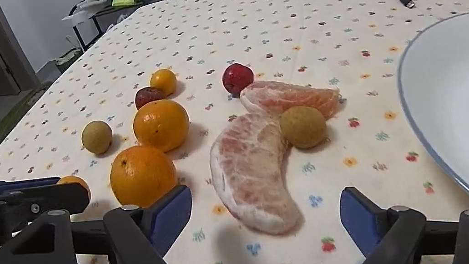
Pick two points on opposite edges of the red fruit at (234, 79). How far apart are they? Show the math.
True span ≈ 2.5 cm
Opposite edges: (226, 89), (247, 66)
Span in the image = √((247 − 226)² + (89 − 66)²) = 31 px
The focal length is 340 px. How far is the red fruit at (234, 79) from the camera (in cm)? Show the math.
Depth = focal length × true span ÷ span in the image = 340 × 2.5 ÷ 31 = 27.4 cm
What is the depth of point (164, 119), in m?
0.22
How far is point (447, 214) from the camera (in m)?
0.15
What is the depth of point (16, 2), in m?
2.06
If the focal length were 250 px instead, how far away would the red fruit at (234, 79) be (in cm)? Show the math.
Depth = focal length × true span ÷ span in the image = 250 × 2.5 ÷ 31 = 20.2 cm
